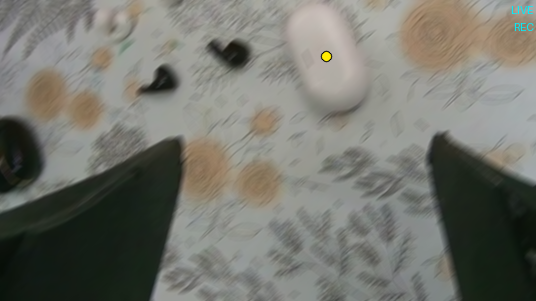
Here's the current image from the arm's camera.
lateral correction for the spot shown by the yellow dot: right
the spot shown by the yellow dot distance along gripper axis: 9.1 cm
